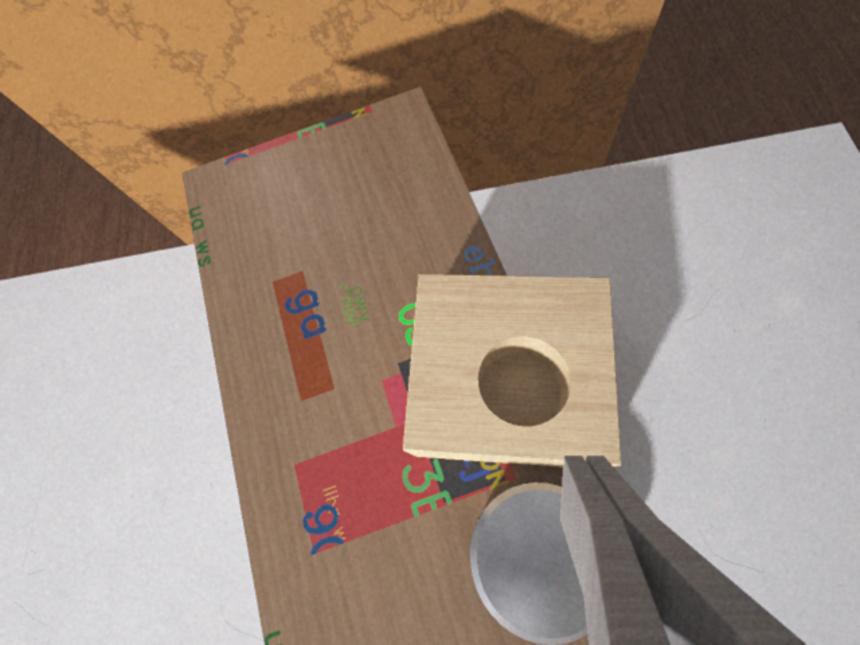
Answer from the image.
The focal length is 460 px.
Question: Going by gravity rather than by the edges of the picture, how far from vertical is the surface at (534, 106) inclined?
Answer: approx. 0°

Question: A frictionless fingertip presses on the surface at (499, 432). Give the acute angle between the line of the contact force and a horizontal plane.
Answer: approx. 90°

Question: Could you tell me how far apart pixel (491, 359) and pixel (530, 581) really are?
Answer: approx. 0.132 meters

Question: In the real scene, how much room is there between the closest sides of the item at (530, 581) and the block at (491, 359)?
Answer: approx. 0.012 meters

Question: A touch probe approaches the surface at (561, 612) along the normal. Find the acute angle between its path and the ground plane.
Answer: approx. 90°

